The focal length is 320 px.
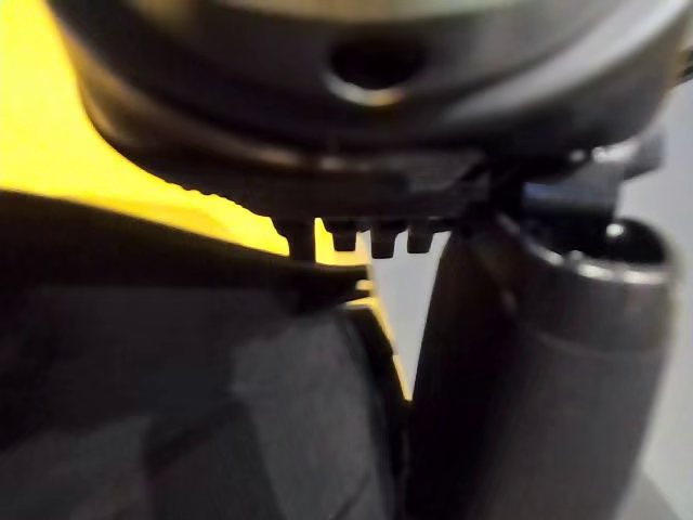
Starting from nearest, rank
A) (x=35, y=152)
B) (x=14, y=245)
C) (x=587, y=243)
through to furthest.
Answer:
(x=587, y=243)
(x=14, y=245)
(x=35, y=152)

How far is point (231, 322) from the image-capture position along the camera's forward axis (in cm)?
11.1

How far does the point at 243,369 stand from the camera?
110 millimetres

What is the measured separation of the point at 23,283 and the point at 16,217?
0.057 feet

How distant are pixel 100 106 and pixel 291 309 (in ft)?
0.277

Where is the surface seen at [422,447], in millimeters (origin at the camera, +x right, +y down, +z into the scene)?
(15, 41, 78)

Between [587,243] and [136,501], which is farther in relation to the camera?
[136,501]

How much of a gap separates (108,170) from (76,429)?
91 millimetres

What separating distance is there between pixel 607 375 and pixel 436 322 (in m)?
0.031

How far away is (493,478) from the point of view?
6.5 cm

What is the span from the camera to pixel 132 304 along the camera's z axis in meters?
0.099

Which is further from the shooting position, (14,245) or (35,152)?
(35,152)

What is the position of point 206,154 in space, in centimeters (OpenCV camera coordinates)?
(-2.6, -2.1, 5.4)

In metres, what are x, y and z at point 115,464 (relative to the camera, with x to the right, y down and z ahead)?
(-0.070, 0.053, 0.092)

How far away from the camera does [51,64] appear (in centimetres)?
11.4

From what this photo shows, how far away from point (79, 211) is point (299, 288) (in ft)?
0.235

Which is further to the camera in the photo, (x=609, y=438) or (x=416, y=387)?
(x=416, y=387)

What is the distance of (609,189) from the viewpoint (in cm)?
5.3

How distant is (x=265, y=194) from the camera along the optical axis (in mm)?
63

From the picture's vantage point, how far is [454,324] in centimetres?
6.6

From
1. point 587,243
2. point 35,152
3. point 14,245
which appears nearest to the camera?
point 587,243

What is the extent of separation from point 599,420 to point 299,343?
0.095 m

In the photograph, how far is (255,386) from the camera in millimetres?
112
